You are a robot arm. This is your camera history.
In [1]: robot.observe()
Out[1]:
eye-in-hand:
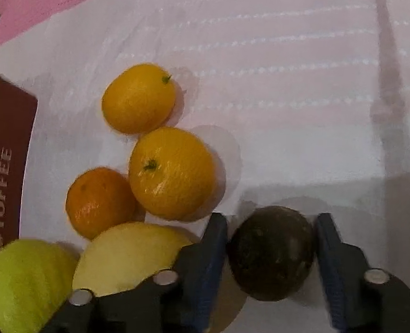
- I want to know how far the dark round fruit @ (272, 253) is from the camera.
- approximately 94 mm
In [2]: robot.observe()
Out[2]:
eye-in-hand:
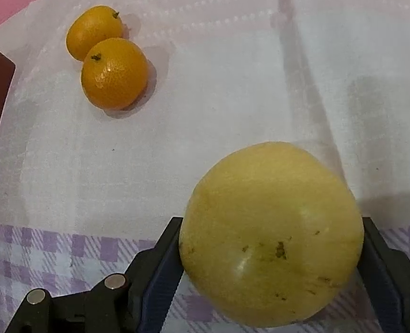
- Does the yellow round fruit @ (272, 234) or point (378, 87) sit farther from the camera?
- point (378, 87)
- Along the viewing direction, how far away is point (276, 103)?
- approximately 132 mm
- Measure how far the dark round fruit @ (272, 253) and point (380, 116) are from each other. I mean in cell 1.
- approximately 77 mm
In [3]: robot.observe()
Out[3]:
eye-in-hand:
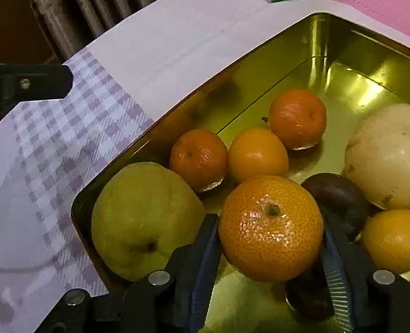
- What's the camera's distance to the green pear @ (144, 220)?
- approximately 132 mm
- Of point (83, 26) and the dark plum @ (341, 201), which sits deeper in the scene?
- point (83, 26)
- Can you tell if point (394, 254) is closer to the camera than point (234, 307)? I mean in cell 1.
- yes
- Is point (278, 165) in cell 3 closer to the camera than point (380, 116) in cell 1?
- no
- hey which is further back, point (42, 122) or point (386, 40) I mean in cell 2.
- point (42, 122)
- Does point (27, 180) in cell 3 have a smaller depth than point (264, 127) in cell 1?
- no
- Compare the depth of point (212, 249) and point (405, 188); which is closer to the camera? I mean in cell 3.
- point (212, 249)
